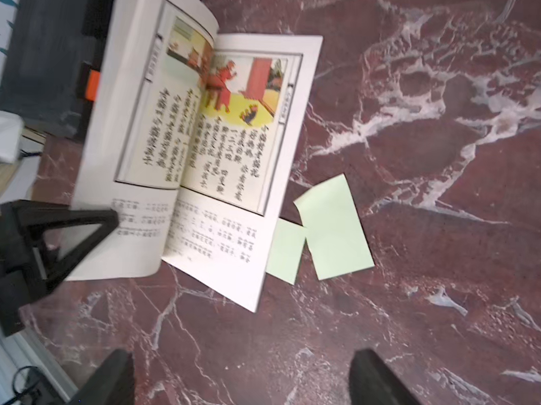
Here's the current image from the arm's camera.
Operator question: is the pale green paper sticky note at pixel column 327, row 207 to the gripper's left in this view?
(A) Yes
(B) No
B
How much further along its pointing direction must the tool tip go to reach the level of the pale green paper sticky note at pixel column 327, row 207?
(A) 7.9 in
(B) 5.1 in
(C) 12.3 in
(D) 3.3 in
A
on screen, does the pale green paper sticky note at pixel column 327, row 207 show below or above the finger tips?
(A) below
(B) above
B
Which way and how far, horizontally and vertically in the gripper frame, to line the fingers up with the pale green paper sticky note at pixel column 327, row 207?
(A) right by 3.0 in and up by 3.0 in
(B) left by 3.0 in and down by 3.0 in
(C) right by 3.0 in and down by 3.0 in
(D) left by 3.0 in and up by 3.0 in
C
